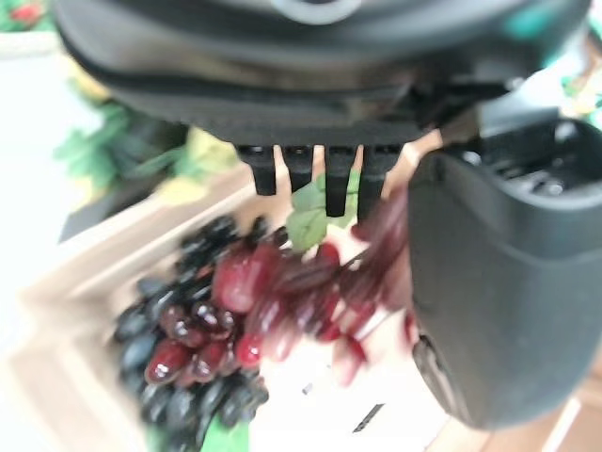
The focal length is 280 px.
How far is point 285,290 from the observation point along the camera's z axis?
158 mm

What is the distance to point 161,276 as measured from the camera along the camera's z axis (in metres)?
0.242

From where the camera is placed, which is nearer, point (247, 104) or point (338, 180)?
point (247, 104)

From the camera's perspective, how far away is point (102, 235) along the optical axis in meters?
0.169

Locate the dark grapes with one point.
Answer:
[187, 395]

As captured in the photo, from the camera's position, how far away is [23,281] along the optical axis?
15.5 cm

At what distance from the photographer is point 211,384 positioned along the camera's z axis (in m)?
0.214

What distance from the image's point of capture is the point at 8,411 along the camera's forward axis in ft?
0.440

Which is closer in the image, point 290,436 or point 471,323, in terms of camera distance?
point 471,323

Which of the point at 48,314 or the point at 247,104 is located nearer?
the point at 247,104

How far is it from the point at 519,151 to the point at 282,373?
0.918 feet

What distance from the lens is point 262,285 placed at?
164mm

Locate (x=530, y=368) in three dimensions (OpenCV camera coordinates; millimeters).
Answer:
(51, 32, 69)

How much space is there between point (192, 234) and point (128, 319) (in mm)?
78

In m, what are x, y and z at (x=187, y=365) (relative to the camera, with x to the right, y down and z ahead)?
(-0.084, 0.085, 0.188)

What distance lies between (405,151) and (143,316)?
0.261m

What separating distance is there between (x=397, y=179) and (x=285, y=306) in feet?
0.559

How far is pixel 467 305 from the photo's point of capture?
0.070m
